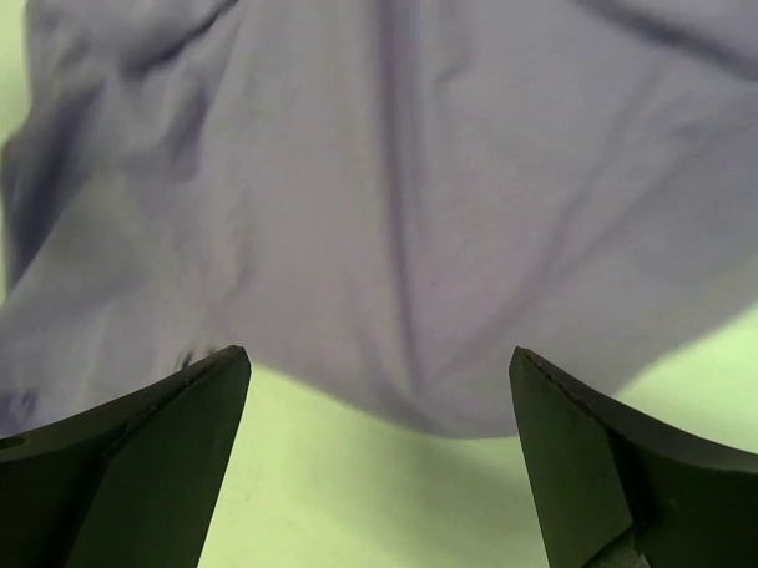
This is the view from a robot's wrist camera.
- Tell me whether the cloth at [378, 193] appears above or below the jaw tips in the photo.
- above
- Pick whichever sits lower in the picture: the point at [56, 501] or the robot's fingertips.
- the point at [56, 501]
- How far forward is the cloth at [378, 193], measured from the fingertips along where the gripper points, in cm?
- 12.1cm
